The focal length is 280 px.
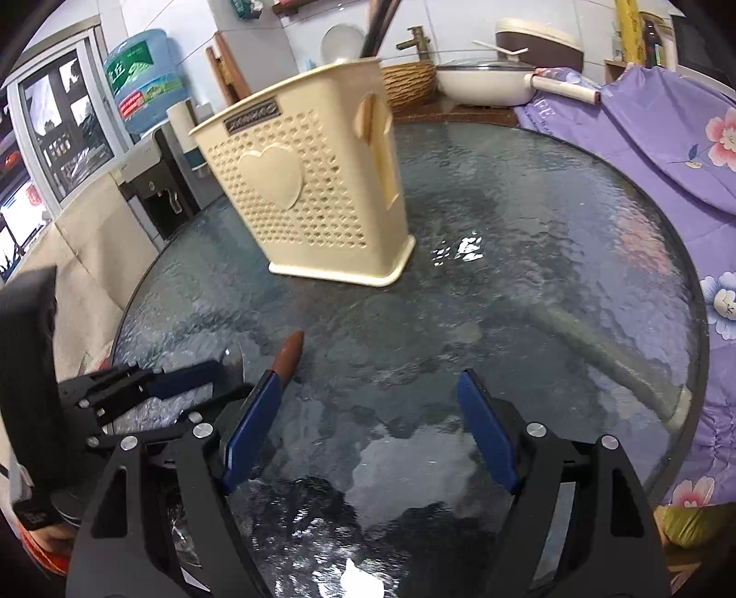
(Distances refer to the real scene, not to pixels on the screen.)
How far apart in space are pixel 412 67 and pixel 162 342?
819 mm

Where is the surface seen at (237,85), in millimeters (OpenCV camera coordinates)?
(-115, -185, 176)

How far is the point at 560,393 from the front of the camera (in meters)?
0.125

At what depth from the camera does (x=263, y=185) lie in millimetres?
179

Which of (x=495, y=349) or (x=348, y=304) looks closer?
(x=495, y=349)

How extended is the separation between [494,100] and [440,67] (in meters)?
0.170

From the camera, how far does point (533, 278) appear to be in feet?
0.605

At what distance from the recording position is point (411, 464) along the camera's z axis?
4.92 inches

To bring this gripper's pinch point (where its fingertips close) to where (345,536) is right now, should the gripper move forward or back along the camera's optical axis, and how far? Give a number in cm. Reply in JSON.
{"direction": "back", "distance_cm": 2.6}

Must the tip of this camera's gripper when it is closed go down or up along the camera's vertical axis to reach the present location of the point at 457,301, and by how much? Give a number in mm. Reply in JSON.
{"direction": "up", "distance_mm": 33}

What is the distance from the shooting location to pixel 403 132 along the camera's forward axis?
1.679 ft

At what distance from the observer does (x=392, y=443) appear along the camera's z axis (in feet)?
0.445

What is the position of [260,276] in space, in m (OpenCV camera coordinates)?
(-0.109, -0.021, 0.272)

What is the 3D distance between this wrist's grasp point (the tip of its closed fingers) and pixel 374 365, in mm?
43

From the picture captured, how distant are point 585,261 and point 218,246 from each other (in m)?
0.429

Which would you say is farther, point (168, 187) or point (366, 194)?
point (168, 187)

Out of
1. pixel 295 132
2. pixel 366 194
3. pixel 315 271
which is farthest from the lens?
pixel 315 271

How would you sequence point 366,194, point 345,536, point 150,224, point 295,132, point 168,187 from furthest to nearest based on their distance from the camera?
point 150,224
point 168,187
point 366,194
point 295,132
point 345,536

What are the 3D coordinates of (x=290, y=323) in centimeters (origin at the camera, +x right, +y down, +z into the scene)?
(-6.1, 2.1, 21.5)

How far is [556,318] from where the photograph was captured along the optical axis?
0.157 metres

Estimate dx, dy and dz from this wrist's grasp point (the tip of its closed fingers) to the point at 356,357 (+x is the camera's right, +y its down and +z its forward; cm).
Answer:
(-0.8, 0.2, 5.0)

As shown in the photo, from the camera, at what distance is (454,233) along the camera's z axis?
9.45 inches

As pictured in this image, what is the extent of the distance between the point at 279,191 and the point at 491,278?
16.3cm

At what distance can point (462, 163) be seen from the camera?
0.342 m

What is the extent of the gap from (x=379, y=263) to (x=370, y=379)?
8.3cm

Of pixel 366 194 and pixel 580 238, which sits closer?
pixel 366 194

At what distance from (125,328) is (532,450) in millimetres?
455
